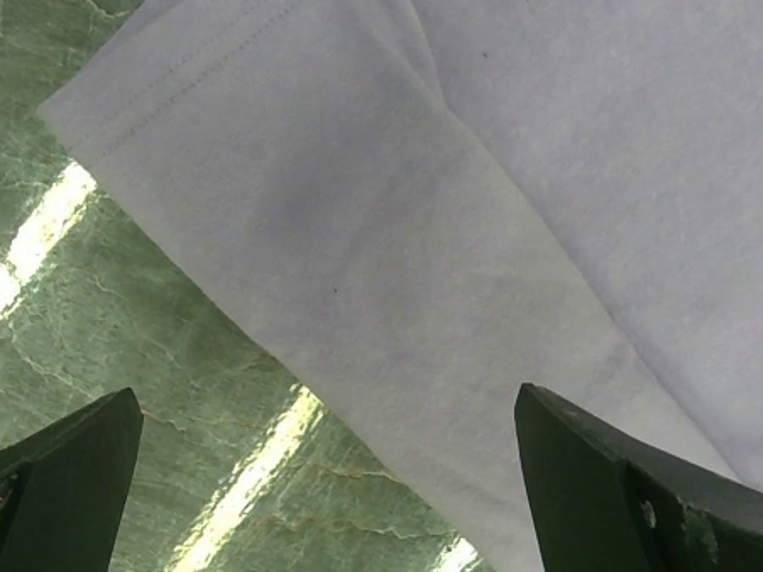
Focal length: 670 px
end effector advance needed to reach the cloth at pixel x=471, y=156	100 millimeters
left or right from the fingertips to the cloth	right
